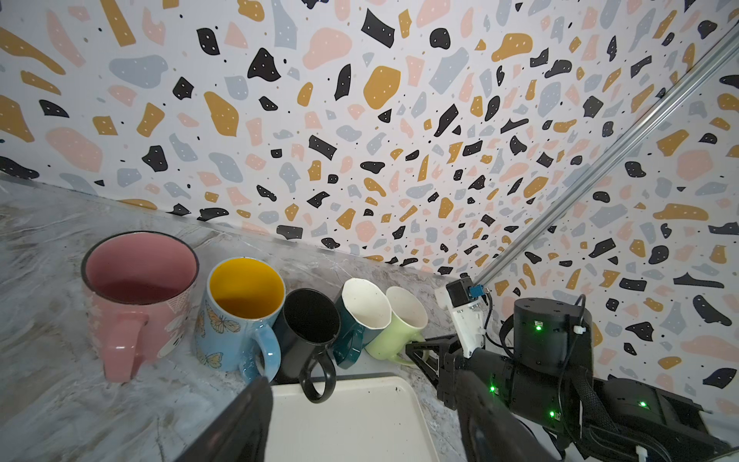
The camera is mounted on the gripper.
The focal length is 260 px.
Suppose a robot must pull the pink mug near x=139, y=268, not push it, so it lines up with the image centre. Which side of the pink mug near x=139, y=268 should the gripper hold, right or left? -> Right.
Is it false that the blue mug near x=244, y=287 sits right of the photo's centre? -> Yes.
If the camera's near clipping plane were pushed steadily outward, which of the green mug near x=378, y=350 or the pink mug near x=139, y=268 would get clipped first? -> The pink mug.
If a portrait-mode effect kept the foreground crisp and blurred the background, which of the green mug near x=378, y=350 or the pink mug near x=139, y=268 would end up sharper? -> The pink mug.
A curtain drawn across the picture starting from the right side would cover which first, the pink mug near x=139, y=268 or the black mug near x=306, y=328? -> The black mug.
